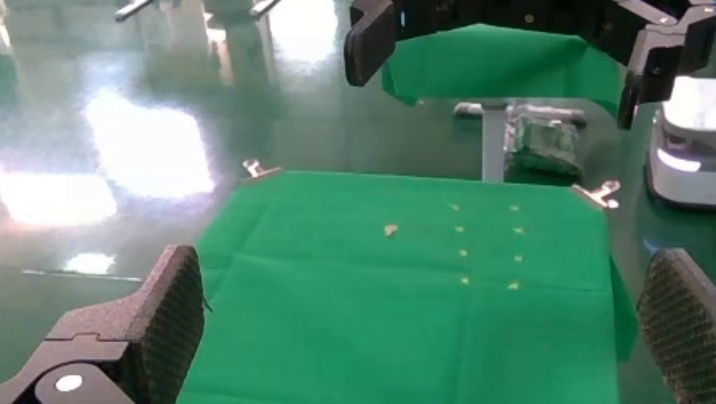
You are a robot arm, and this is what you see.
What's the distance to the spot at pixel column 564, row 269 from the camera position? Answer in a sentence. The spot at pixel column 564, row 269 sits 89.5 centimetres from the camera.
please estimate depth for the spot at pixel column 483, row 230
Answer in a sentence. The spot at pixel column 483, row 230 sits 97.9 centimetres from the camera.
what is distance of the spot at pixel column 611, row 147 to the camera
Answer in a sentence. In this image, the depth of the spot at pixel column 611, row 147 is roughly 239.3 centimetres.
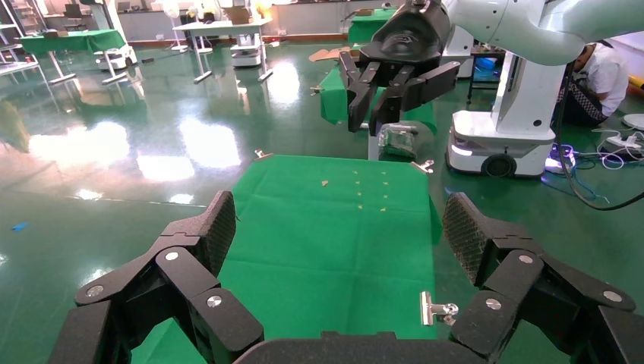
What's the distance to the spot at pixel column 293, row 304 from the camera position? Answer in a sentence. The spot at pixel column 293, row 304 sits 64.1 centimetres from the camera.
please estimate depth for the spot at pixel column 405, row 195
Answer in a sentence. The spot at pixel column 405, row 195 sits 93.5 centimetres from the camera.
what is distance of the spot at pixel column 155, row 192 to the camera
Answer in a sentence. In this image, the depth of the spot at pixel column 155, row 192 is roughly 216.1 centimetres.
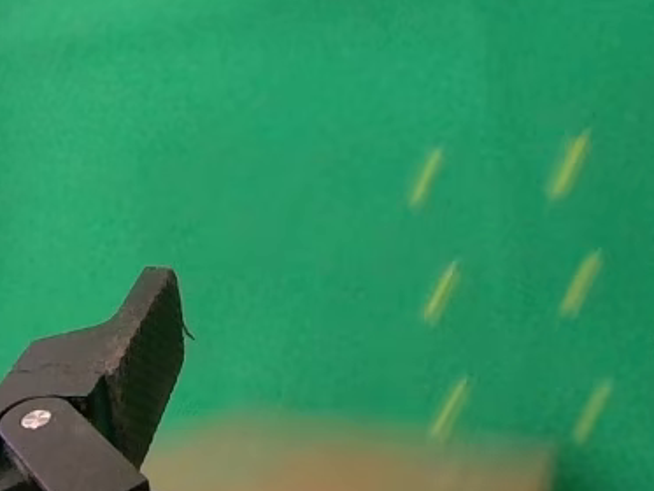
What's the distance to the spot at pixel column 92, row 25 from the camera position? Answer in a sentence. The spot at pixel column 92, row 25 sits 47.7 centimetres from the camera.
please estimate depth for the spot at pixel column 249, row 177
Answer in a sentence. The spot at pixel column 249, row 177 sits 43.8 centimetres from the camera.
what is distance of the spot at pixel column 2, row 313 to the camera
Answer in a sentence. In this image, the depth of the spot at pixel column 2, row 313 is roughly 46.3 centimetres.
